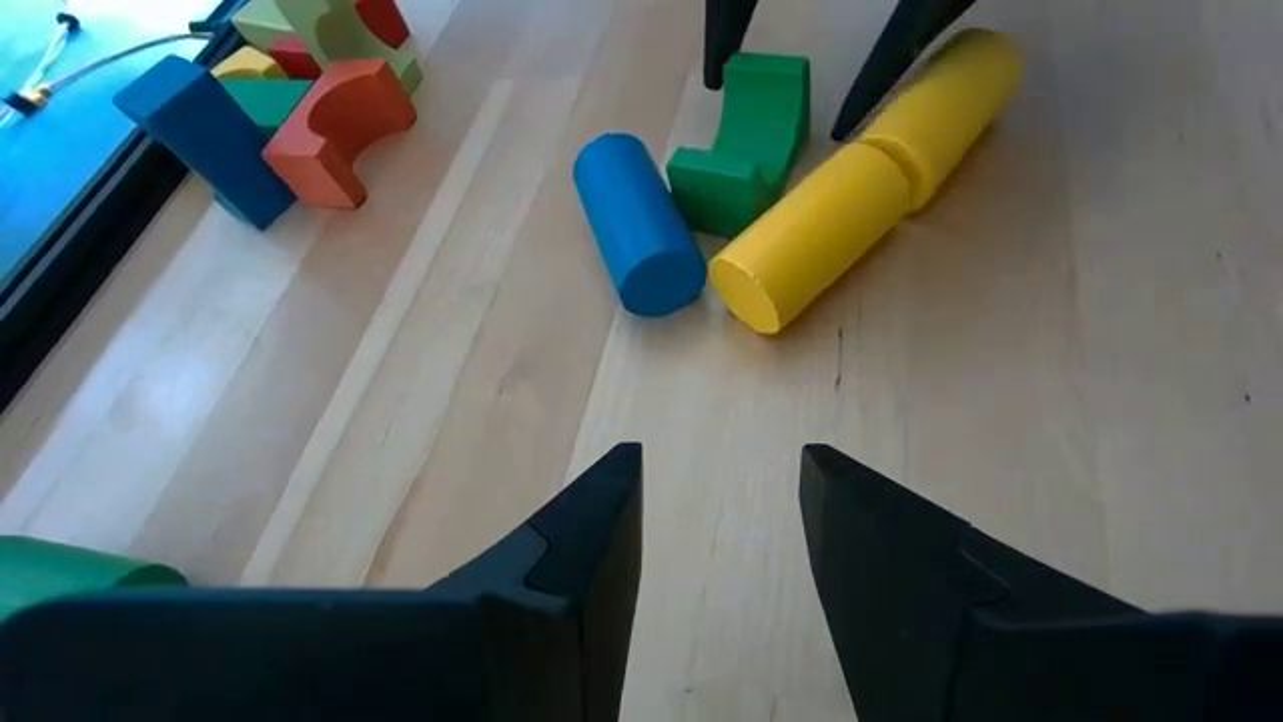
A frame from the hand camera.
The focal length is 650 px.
If you sort the yellow cylinder @ (929,127) and the green block @ (728,179) by x ascending, which is at index 0, the yellow cylinder @ (929,127) or the green block @ (728,179)?
Answer:
The green block
Which side of centre would the yellow cylinder @ (929,127) appear on in a copy of this photo wrongly mirrored left-to-right twice, left or right?
Answer:
Right
Pick the item nearer the photo's left edge: the blue cylinder @ (648,247) or the red arch block @ (353,109)?
Answer:
The red arch block
Would `dist(the blue cylinder @ (648,247)) < dist(the red arch block @ (353,109))` evaluate to true, with dist measured from the camera?
Answer:
Yes
A curtain is lowered over the photo from its top edge. Which of the yellow cylinder @ (929,127) or the blue cylinder @ (648,247) gets covered first?
Answer:
The yellow cylinder
Suppose the frame gets spun around a half turn. Would the green block @ (728,179) then be to the right or left of the red arch block @ (353,109)?
Answer:
Left
